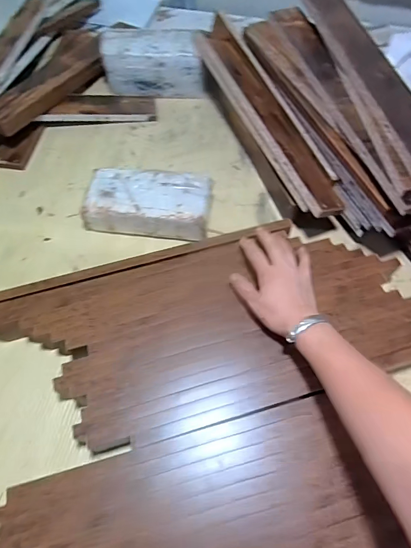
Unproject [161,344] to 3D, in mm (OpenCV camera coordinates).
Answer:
(-58, 92, 466)

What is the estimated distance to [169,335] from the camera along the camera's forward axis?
1.548 feet

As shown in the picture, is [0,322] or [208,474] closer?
[208,474]

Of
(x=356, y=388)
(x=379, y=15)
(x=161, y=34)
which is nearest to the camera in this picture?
(x=356, y=388)

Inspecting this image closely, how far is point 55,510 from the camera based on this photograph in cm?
37.6

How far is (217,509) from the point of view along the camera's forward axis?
388 millimetres

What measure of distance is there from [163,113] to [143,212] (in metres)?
0.315

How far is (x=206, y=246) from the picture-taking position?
0.543 metres

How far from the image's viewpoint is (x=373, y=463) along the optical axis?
1.024 ft

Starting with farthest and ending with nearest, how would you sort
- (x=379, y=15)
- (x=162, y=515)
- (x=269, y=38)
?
(x=379, y=15)
(x=269, y=38)
(x=162, y=515)

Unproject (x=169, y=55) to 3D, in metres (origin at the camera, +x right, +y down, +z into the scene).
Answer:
(-0.072, -0.445, 0.725)

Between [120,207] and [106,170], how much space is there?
8.9cm

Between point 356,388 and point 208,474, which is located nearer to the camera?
point 356,388

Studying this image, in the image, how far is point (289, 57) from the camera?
1.991 ft

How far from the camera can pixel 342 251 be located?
21.35 inches

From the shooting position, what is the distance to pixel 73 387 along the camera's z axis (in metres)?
0.442

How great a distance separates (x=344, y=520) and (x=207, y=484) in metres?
0.148

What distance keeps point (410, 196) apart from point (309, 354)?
0.815 ft

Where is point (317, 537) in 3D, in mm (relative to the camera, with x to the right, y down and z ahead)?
(118, 278, 376)

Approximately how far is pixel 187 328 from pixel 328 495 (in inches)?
9.76

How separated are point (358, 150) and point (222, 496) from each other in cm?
48.6

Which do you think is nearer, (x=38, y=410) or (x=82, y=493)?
(x=82, y=493)

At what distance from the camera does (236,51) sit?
27.18 inches
